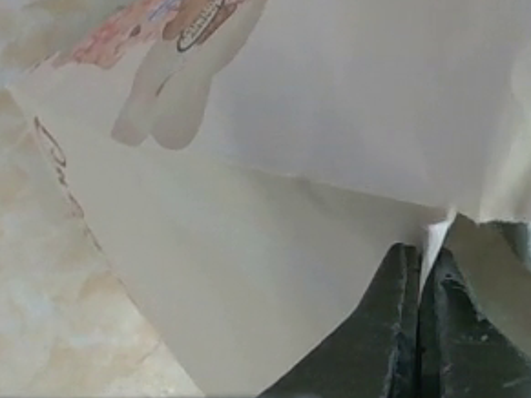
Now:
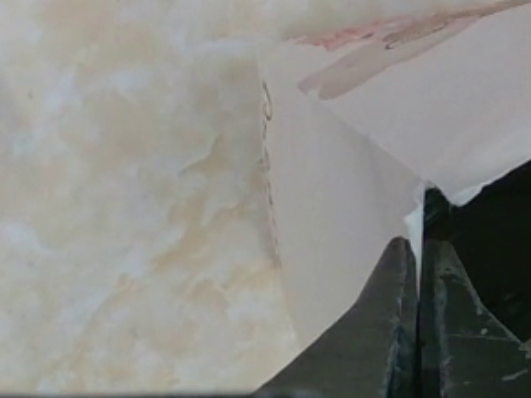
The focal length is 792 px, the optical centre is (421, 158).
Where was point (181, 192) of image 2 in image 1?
[23, 28]
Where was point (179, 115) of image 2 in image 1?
out of view
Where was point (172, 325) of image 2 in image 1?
out of view
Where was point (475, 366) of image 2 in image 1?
on the gripper
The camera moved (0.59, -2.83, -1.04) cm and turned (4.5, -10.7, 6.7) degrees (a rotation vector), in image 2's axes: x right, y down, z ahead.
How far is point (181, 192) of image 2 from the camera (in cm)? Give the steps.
Same point in image 1: (23, 28)
Lens distortion: small
Corrected for the turn = (23, 28) rotated by (-4.5, 10.7, -6.7) degrees = (188, 133)
Shift in y = 133 - 192 = -59 px
Pixels from centre = 133 - 158 = -25 px
Depth = (focal length · move down - pixels from centre · move ahead) / shift = (792 · (-2.83) - (-25) · (-1.04)) / (-59) = (-2241.36 - 26) / (-59) = -2267.36 / (-59) = 38.4 cm
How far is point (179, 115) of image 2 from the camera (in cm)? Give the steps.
Same point in image 1: out of view, so can't triangulate
Depth by eye ≈ 39.0 cm
